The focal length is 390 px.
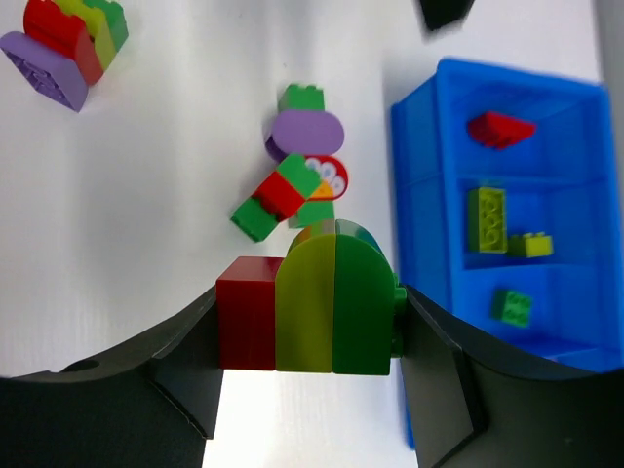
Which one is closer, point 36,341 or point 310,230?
point 310,230

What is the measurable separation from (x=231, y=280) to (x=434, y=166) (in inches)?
9.40

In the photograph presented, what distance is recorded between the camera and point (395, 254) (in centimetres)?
37.1

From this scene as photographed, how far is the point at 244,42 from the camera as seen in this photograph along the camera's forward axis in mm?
337

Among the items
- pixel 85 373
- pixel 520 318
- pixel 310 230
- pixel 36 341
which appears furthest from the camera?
pixel 520 318

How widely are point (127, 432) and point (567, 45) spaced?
0.603 m

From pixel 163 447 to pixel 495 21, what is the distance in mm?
521

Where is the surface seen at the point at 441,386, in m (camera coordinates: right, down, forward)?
(0.029, 0.036, 0.092)

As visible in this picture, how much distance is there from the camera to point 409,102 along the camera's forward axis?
1.155 feet

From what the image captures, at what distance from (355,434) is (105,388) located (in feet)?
1.085

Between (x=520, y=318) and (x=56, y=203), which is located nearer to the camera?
(x=56, y=203)

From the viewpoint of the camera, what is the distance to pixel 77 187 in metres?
0.285

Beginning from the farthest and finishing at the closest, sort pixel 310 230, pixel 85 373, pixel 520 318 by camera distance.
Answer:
pixel 520 318 → pixel 310 230 → pixel 85 373

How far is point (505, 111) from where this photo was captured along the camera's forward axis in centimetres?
39.3

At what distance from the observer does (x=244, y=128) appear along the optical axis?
1.088 ft

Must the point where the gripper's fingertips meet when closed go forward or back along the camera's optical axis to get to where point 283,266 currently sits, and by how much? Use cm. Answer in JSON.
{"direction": "back", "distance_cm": 2.8}

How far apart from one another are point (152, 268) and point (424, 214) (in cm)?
22.8

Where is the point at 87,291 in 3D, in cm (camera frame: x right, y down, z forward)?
(-17.2, 3.9, 28.2)

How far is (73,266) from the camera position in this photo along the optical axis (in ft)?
0.920

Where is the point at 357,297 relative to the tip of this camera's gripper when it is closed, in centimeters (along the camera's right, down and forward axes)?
(1.5, -0.3, -2.8)

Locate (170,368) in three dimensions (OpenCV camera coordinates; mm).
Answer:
(-33, 28, 83)

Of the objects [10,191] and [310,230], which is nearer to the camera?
[310,230]

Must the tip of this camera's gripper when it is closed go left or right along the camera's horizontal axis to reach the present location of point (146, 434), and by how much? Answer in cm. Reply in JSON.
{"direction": "left", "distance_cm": 3.0}

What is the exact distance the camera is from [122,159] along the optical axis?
297 millimetres

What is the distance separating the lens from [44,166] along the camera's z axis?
27.9 cm

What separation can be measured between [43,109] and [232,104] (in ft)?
0.460

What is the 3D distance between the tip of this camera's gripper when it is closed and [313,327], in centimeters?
2.6
